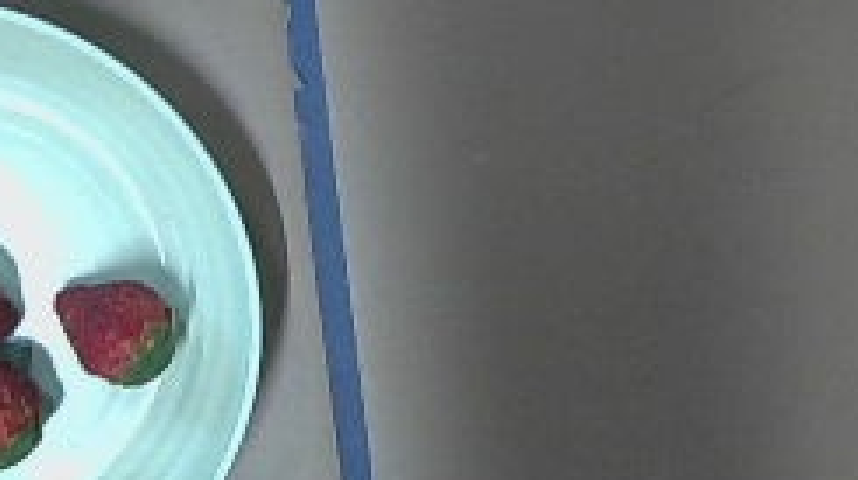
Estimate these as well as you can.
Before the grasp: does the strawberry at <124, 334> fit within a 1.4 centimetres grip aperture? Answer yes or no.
no
